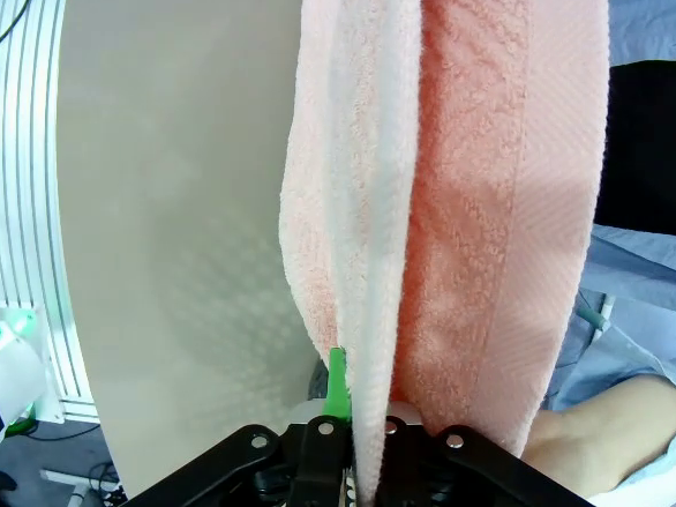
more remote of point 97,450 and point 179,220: Point 97,450
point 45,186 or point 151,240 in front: Point 151,240
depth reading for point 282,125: 43.0 cm
